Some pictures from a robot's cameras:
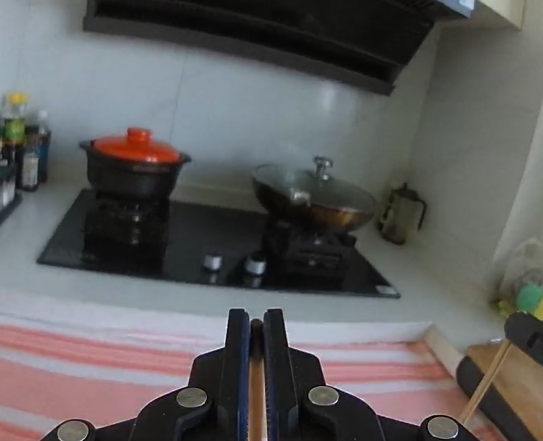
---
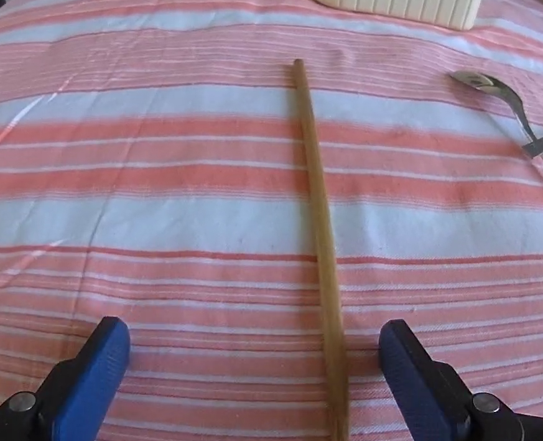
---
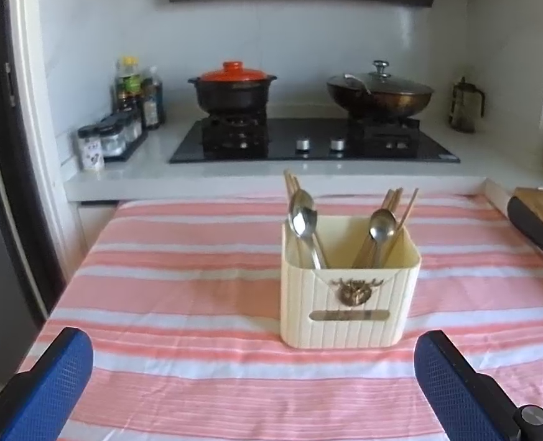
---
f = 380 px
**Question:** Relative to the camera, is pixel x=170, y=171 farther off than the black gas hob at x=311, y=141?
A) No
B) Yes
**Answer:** A

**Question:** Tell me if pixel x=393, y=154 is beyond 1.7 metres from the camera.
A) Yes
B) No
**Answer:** B

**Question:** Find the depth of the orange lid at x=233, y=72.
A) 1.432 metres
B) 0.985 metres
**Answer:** B

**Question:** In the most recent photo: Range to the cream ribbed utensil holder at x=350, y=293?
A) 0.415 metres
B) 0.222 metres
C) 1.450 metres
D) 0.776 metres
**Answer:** A

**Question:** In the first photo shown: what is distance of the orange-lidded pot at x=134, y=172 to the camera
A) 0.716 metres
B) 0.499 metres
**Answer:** A

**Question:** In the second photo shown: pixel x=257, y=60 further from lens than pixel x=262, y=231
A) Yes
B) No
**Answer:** A

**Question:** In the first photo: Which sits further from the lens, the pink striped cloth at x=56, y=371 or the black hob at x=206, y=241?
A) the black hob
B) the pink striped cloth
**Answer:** A

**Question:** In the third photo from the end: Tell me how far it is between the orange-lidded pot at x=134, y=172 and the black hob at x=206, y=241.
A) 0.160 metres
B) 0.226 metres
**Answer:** B

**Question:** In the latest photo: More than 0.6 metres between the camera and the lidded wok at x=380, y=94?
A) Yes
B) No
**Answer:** A

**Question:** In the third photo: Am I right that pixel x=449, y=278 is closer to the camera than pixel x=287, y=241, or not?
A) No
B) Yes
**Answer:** A

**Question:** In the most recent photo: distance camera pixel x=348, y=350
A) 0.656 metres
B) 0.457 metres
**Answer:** B

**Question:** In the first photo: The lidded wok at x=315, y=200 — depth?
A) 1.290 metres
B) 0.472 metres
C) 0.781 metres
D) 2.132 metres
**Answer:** C

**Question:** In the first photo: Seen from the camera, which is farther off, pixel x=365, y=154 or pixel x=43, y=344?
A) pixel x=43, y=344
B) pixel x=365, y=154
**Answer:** B

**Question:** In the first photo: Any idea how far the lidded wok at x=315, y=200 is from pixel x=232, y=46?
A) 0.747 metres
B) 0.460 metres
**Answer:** B

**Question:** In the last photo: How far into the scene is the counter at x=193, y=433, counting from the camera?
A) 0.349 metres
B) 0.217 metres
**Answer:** A

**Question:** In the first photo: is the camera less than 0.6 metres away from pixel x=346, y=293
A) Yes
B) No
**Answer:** B

